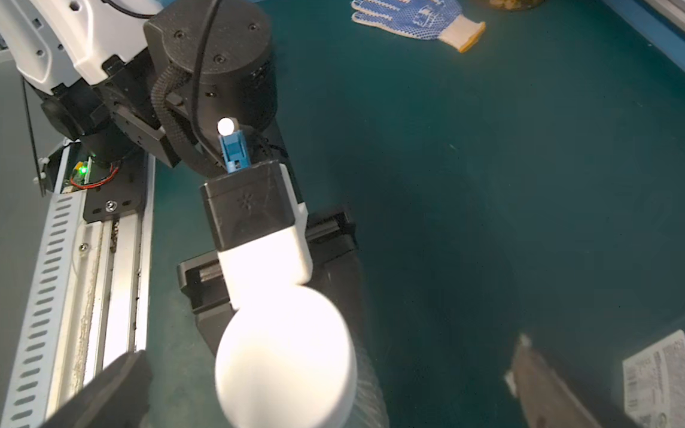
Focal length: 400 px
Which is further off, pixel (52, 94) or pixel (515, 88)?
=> Pixel (515, 88)
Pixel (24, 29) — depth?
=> Around 34.4 centimeters
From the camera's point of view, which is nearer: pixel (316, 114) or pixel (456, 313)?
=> Pixel (456, 313)
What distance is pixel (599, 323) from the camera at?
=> Around 40.5 centimeters
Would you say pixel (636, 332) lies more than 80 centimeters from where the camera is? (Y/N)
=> N
